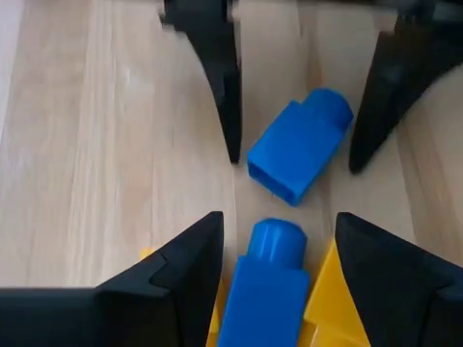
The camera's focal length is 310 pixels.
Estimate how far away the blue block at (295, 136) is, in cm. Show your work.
Physical size ~ 3.1 cm
Edge pixels: (275, 121), (328, 159)
Apparent size = sqrt((328 - 275)**2 + (159 - 121)**2) = 65 px
Distance from the camera = focal length * physical size / apparent size = 310 * 3.1 / 65 = 14.8 cm
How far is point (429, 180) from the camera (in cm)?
17.1
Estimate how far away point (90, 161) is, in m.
0.181
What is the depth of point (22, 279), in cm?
16.4
